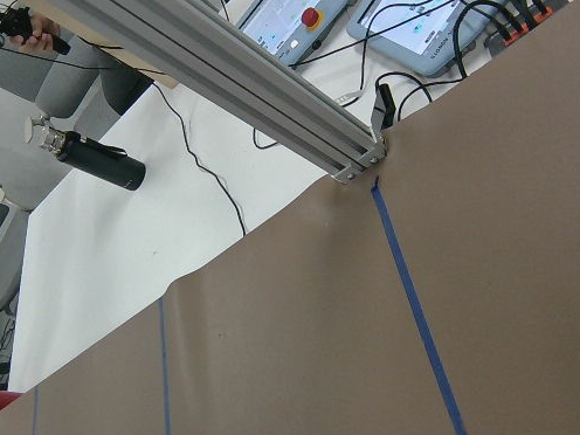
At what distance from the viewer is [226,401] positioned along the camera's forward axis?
0.66m

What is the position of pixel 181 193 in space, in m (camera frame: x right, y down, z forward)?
(-0.219, -0.049, 1.091)

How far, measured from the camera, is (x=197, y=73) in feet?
1.53

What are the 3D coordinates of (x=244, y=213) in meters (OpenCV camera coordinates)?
(-0.077, -0.007, 0.925)

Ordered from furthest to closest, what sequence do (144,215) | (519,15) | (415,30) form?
(144,215) → (415,30) → (519,15)

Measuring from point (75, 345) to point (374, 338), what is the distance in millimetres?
873

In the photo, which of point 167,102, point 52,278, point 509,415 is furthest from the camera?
point 52,278

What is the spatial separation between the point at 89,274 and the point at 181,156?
37.4 centimetres

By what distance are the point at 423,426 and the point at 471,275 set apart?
0.463ft

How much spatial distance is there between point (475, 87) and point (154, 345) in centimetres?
56.3

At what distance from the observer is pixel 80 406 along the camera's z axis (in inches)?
35.03

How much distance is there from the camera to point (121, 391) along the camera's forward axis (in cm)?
82.2

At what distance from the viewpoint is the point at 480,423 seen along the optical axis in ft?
1.47

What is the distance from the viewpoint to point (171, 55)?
44.7 centimetres

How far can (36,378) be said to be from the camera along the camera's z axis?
1264mm

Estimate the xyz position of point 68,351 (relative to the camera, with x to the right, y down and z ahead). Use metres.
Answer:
(-0.499, 0.302, 1.202)

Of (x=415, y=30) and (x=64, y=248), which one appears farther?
(x=64, y=248)

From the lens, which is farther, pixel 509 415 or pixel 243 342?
pixel 243 342

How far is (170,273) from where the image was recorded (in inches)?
40.27

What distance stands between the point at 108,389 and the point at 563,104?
2.443 feet

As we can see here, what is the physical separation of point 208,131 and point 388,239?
0.62m

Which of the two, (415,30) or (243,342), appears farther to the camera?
(415,30)

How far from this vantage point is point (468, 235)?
51.0cm
